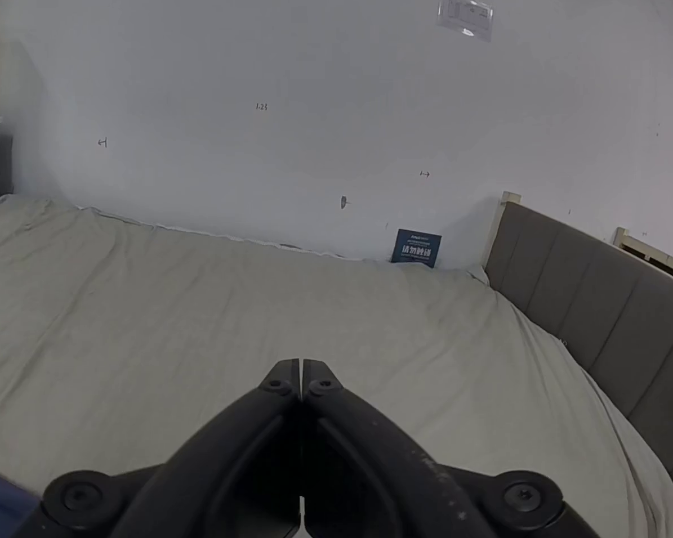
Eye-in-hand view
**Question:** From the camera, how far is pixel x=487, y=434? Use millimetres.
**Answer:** Its depth is about 451 mm.

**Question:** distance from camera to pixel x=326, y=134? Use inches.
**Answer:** It's 40.1 in away.

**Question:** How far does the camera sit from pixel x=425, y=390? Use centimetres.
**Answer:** 53.7 cm.

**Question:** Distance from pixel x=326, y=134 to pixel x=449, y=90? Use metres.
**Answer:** My estimate is 0.480 m.

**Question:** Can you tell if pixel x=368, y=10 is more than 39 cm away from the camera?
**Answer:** yes

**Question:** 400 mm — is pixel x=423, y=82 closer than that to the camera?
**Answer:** no

